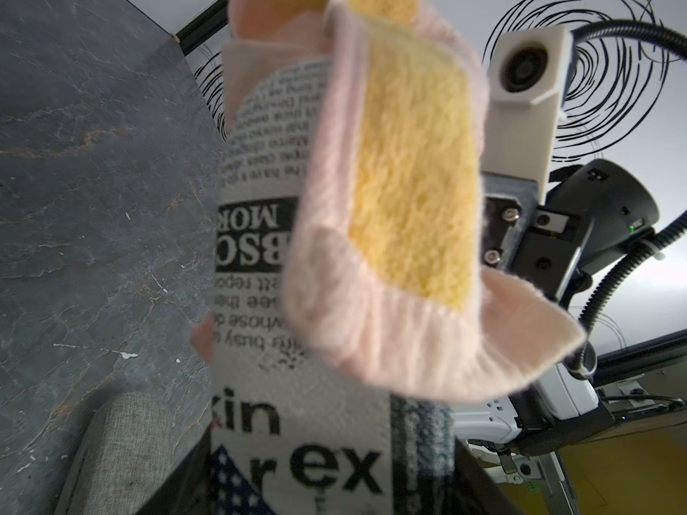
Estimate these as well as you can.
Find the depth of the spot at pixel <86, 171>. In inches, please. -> 11.6
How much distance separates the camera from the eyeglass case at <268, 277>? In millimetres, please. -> 59
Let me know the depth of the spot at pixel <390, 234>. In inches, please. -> 2.2
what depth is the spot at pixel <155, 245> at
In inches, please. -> 13.4
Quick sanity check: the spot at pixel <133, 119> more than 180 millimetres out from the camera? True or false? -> true
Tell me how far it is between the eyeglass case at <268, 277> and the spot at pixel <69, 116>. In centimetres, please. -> 40.2
